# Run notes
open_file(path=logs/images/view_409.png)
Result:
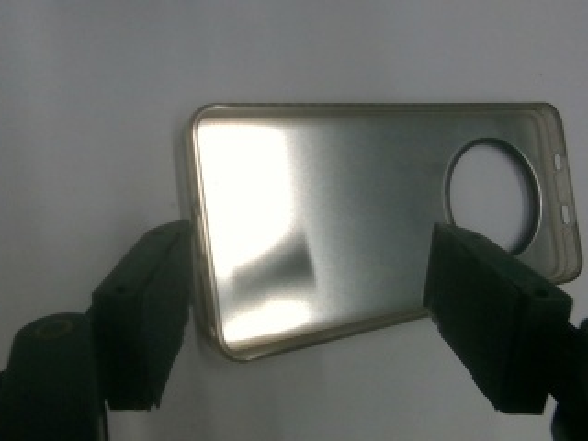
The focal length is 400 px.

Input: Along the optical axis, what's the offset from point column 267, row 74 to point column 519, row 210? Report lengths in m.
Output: 0.048 m
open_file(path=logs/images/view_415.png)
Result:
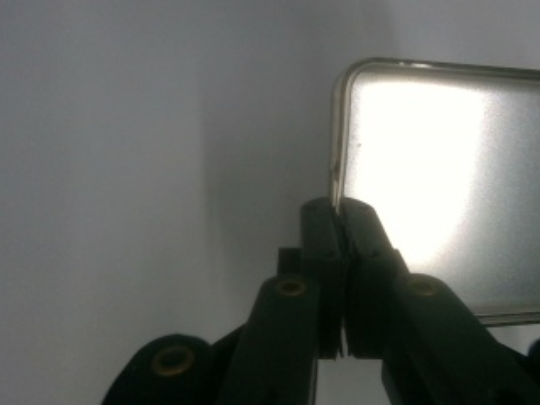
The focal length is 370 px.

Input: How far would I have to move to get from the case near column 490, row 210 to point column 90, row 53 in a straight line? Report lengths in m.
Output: 0.170 m
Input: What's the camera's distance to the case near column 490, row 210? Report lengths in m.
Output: 0.105 m
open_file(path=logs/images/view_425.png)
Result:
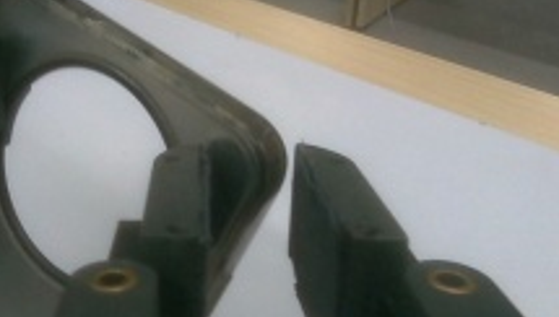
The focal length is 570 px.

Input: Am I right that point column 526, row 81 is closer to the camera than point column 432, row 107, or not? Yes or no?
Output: no
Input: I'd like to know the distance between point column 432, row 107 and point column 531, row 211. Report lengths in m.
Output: 0.102 m
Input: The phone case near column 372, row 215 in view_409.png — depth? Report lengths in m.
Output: 0.152 m
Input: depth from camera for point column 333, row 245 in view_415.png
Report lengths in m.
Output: 0.079 m
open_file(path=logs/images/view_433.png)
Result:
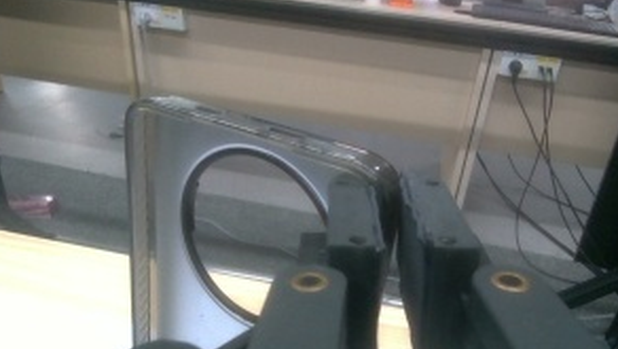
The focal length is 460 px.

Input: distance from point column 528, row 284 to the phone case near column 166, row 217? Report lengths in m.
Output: 0.128 m
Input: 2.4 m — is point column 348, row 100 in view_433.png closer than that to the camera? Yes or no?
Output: yes
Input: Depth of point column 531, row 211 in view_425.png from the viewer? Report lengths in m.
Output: 0.320 m
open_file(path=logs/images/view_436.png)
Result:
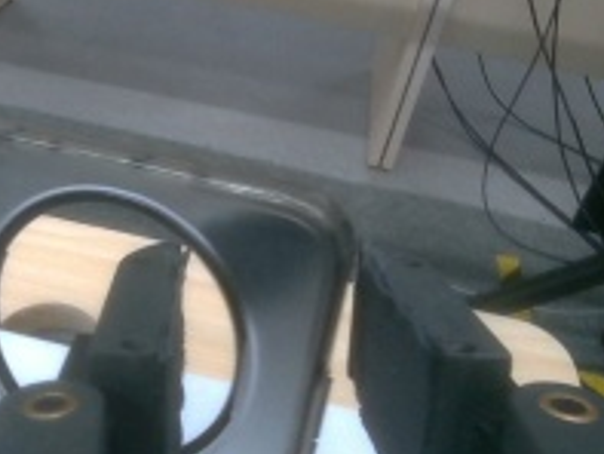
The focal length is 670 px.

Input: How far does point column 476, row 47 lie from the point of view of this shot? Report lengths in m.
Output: 1.442 m
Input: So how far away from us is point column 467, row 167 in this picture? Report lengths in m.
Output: 1.732 m
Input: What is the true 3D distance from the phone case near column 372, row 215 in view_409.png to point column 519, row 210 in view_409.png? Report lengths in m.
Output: 0.080 m
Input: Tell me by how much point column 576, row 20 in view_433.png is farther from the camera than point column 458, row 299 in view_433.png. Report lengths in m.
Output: 1.343 m
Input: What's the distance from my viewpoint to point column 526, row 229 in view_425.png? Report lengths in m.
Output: 0.310 m
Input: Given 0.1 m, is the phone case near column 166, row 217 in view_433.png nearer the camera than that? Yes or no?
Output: no
